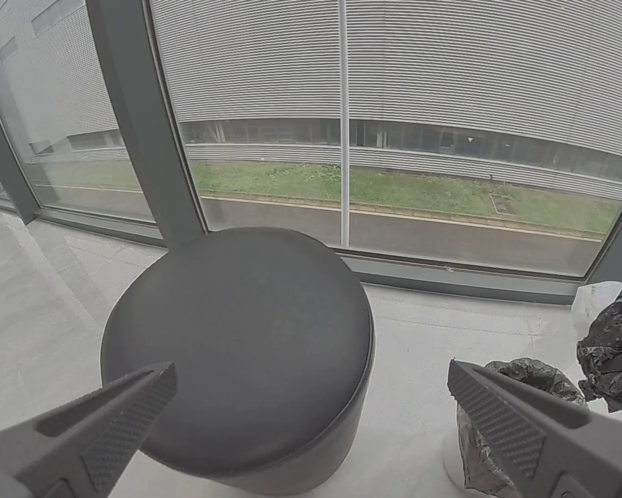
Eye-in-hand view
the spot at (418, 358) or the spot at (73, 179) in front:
The spot at (418, 358)
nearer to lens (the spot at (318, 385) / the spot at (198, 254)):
The spot at (318, 385)
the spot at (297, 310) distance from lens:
29cm
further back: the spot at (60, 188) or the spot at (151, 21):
The spot at (60, 188)
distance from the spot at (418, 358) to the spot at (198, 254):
60cm
